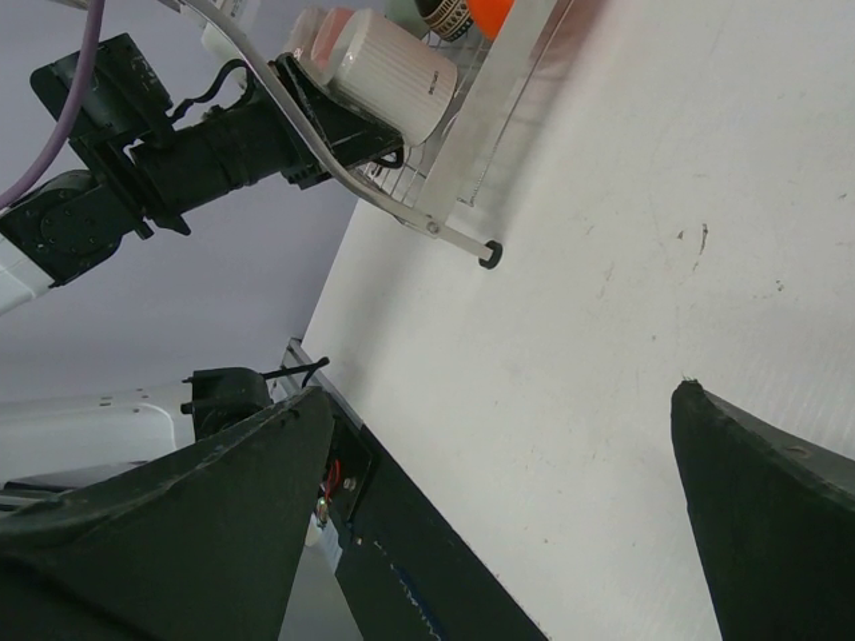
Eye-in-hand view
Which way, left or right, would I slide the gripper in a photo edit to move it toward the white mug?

left

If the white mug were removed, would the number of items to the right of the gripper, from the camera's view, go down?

no

